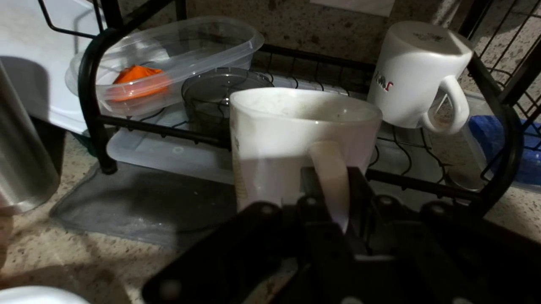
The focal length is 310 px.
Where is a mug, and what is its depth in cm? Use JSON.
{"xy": [427, 53], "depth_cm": 33.0}
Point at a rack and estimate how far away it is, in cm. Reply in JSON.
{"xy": [333, 71], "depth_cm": 49.0}
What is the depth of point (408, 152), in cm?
36.7
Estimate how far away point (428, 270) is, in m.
0.080
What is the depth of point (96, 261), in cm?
28.9
